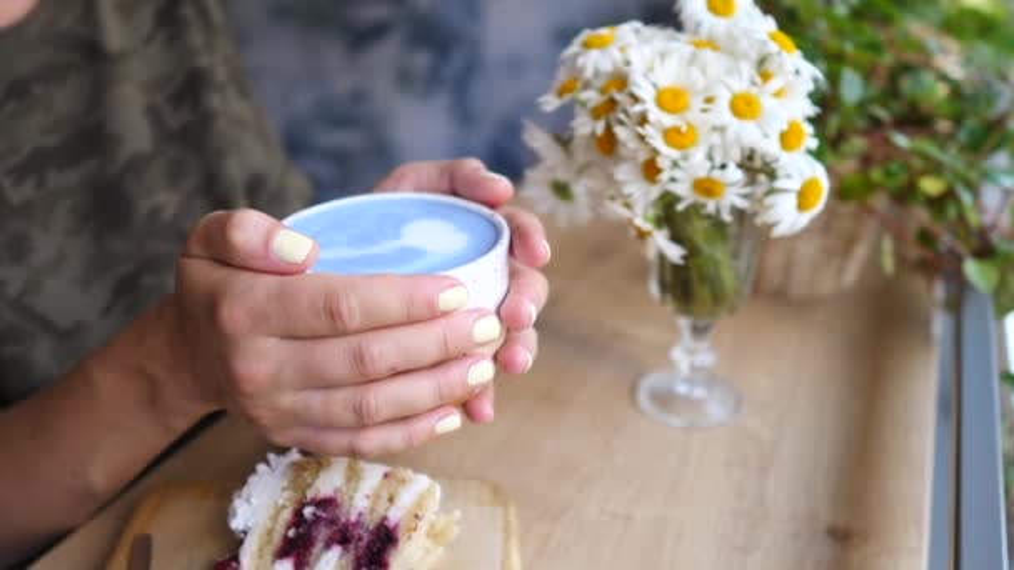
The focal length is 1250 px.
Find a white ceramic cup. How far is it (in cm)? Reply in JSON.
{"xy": [469, 272], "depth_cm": 53.2}
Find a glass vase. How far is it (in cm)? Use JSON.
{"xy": [699, 314], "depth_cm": 70.1}
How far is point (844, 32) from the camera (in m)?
0.807
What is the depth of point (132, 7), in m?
0.895
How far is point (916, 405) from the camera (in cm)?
74.6
